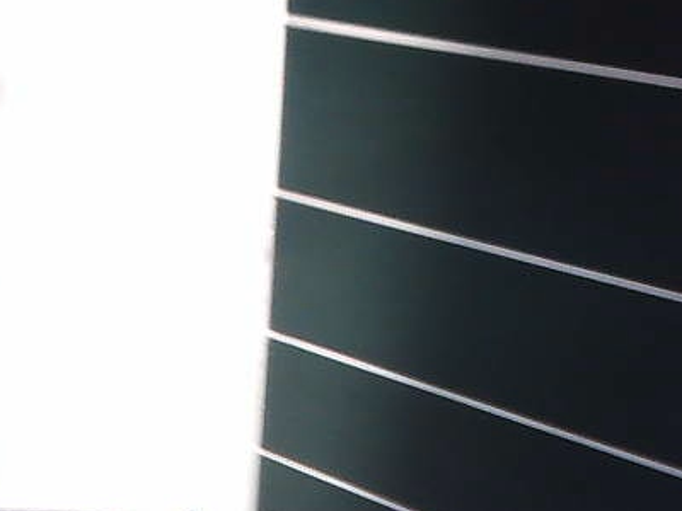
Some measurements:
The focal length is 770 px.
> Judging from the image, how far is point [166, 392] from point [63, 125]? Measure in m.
0.170
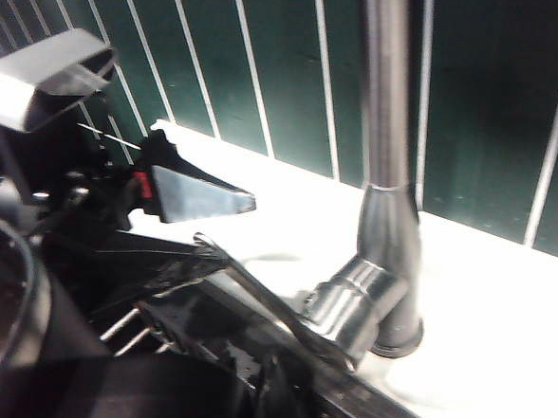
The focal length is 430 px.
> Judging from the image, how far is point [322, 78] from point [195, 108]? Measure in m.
0.188
